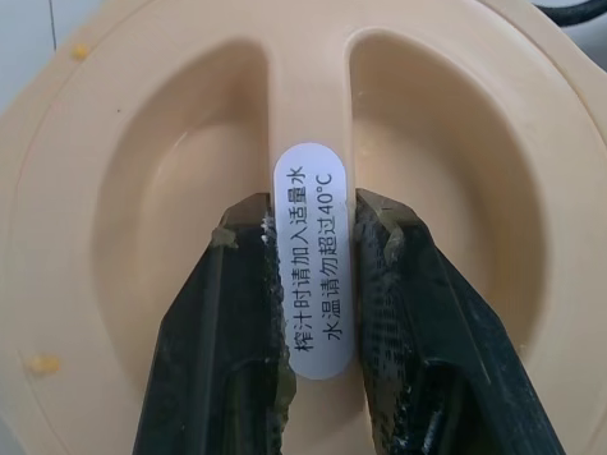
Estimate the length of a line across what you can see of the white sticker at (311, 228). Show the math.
True span ≈ 4.2 cm
Endpoints: (307, 143), (320, 378)
Span in pixels = √((320 - 307)² + (378 - 143)²) = 235 px
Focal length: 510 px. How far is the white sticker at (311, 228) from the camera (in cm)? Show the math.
Distance from the camera = focal length · true span / span in pixels = 510 · 4.2 / 235 = 9.1 cm
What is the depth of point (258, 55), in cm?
10.7
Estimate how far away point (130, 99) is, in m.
0.108
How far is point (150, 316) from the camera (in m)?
0.109
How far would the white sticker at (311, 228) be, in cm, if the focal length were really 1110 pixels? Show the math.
Distance from the camera = focal length · true span / span in pixels = 1110 · 4.2 / 235 = 19.8 cm
